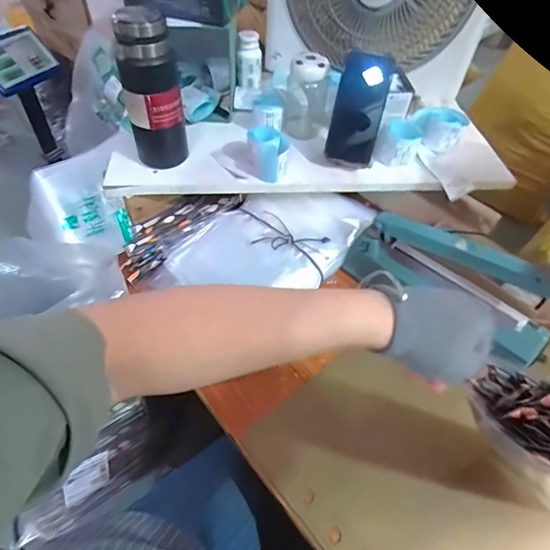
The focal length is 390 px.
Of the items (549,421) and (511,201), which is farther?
(511,201)

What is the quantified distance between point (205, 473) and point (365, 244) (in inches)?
16.16

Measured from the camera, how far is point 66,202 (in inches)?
44.02

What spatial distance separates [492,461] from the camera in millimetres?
521

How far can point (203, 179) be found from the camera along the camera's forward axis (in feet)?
2.159

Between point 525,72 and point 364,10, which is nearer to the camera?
point 364,10

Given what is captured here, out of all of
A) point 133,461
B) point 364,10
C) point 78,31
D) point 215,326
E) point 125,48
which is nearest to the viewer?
point 215,326

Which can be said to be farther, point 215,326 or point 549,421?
point 549,421

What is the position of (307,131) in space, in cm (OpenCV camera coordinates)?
(6.0, -26.5, 73.0)

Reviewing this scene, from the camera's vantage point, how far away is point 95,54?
1246mm

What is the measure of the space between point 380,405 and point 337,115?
45.8 cm

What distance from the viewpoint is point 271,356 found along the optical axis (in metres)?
0.264

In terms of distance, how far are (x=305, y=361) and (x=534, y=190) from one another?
126.3 centimetres

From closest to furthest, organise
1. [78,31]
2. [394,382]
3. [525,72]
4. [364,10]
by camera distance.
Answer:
[394,382] < [364,10] < [525,72] < [78,31]

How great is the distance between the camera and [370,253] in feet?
2.078

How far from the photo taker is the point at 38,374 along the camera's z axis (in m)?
0.214

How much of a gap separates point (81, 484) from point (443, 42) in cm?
101.5

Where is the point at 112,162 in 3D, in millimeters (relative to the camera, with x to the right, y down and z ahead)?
(-265, -183, 644)

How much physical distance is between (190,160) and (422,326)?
521 mm

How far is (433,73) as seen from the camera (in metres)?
0.733

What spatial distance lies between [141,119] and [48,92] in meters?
1.087

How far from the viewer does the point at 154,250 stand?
25.40 inches

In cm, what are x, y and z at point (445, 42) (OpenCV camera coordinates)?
(30.1, -41.0, 69.7)
